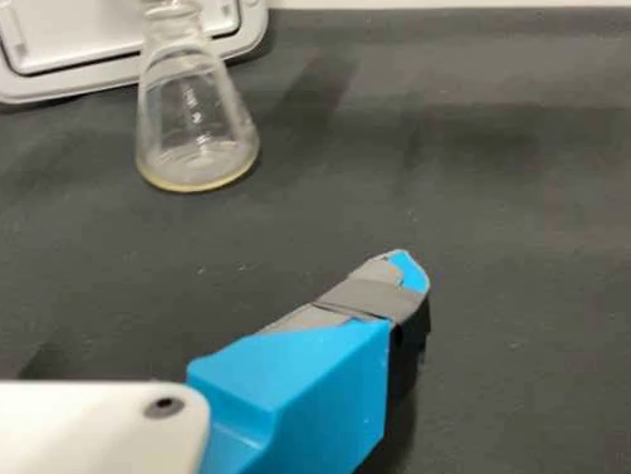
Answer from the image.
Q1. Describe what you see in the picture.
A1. A clear glass conical flask stands on a dark surface beside a pale grey and white object, with a blue gripper finger wrapped in grey and black material in the foreground.

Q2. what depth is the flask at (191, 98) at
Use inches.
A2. 13.5 inches

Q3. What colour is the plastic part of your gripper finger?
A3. Bright blue

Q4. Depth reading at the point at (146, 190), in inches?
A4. 14.6 inches

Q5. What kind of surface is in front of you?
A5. A dark grey, matte surface

